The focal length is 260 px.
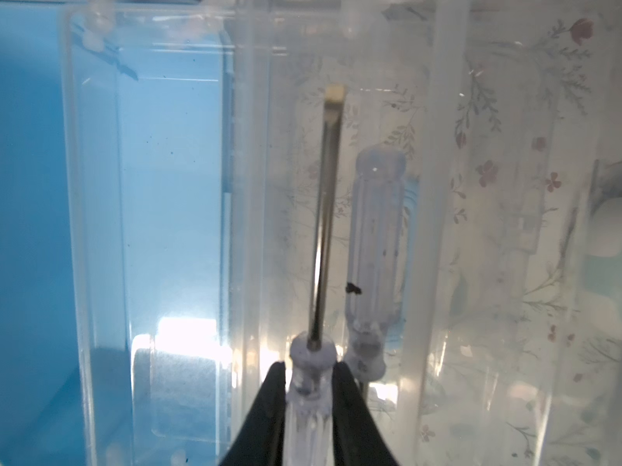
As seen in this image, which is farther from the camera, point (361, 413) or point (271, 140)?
point (271, 140)

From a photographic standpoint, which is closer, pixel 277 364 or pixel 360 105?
pixel 277 364

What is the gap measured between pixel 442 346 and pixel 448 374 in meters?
0.024

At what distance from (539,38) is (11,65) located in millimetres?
346

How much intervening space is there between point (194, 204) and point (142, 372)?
0.150 m

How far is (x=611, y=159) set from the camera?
0.618 ft

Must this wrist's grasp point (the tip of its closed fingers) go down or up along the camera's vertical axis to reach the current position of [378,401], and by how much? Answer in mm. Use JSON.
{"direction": "down", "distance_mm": 86}

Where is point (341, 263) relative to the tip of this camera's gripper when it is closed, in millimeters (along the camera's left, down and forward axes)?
(-26, -25, 116)

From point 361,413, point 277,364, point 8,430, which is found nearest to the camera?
point 361,413

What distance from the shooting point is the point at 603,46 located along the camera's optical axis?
178mm

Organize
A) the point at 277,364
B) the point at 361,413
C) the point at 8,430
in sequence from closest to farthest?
1. the point at 361,413
2. the point at 277,364
3. the point at 8,430

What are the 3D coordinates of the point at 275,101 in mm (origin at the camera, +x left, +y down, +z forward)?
(28, -94, 197)

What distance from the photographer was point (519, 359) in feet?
0.700

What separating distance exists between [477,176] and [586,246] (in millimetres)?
82

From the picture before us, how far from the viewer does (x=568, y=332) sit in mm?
208

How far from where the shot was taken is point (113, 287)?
0.224 metres

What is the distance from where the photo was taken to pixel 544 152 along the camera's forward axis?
0.624 ft

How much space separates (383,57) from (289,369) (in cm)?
23.9

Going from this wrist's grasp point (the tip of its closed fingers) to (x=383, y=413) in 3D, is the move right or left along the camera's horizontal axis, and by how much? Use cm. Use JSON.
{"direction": "right", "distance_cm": 6.3}

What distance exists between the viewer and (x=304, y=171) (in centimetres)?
20.3

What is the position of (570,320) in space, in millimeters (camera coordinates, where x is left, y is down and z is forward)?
(-203, 64, 206)

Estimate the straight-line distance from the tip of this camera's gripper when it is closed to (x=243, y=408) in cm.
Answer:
17.8

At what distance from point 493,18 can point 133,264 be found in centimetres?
32.5

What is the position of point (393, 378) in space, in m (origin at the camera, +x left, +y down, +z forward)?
(-0.070, 0.114, 0.223)

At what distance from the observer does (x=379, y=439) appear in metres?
0.062

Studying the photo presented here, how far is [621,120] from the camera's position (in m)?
0.184

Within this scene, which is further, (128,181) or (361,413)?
(128,181)
